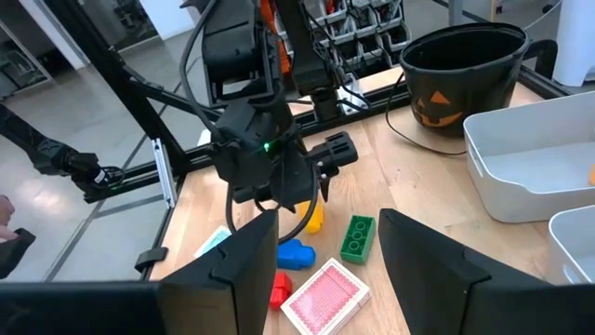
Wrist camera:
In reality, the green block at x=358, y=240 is 3.4cm wide.
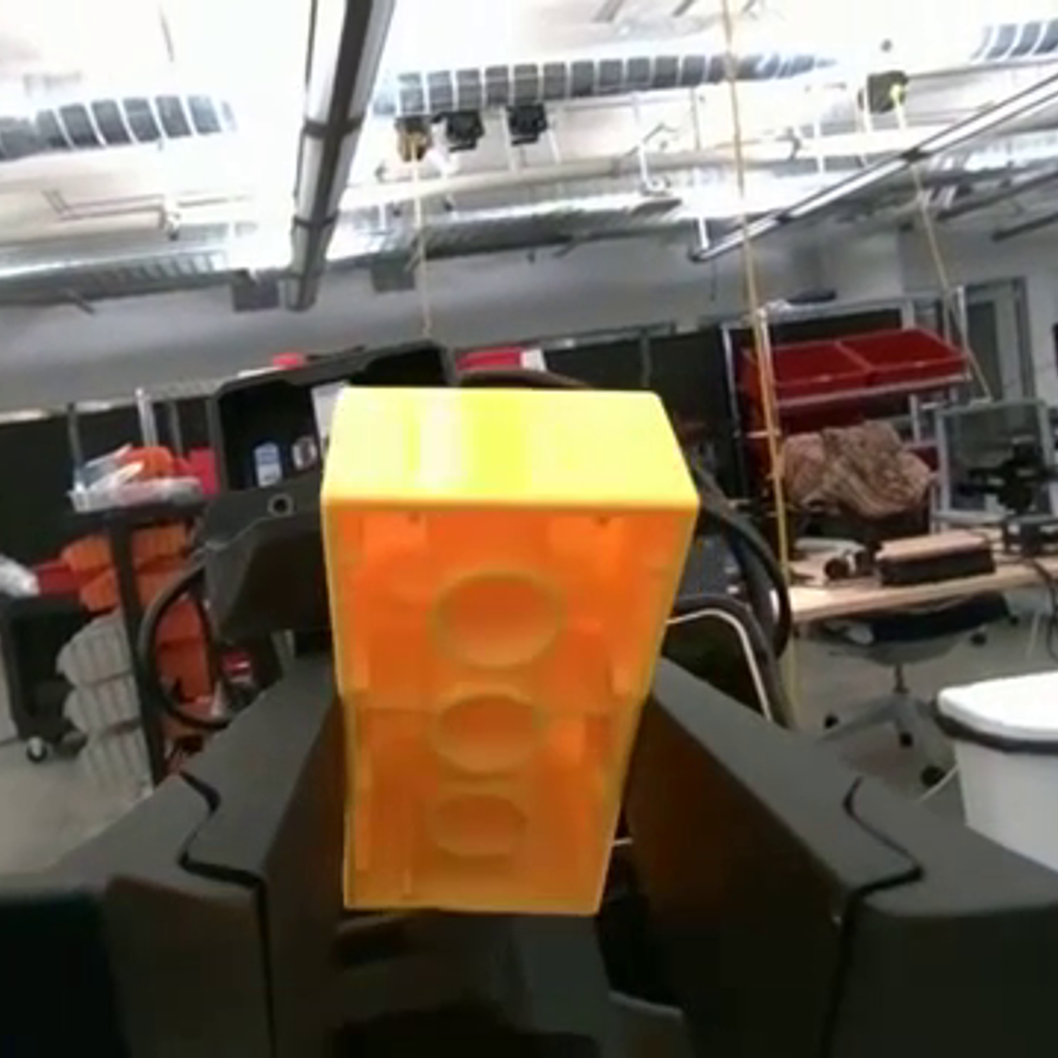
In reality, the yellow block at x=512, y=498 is 3.1cm wide.
